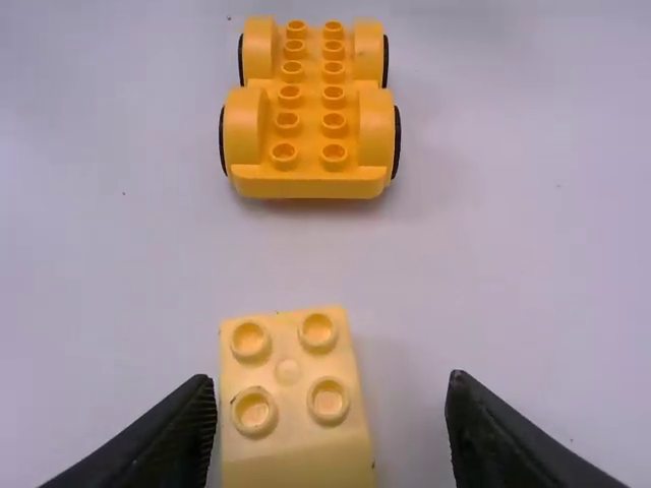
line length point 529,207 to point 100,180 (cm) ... 16.4
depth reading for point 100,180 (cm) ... 15.3
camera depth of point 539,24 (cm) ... 22.6
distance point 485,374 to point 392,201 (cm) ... 6.8
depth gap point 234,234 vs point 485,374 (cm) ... 2.6
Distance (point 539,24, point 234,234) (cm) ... 21.5
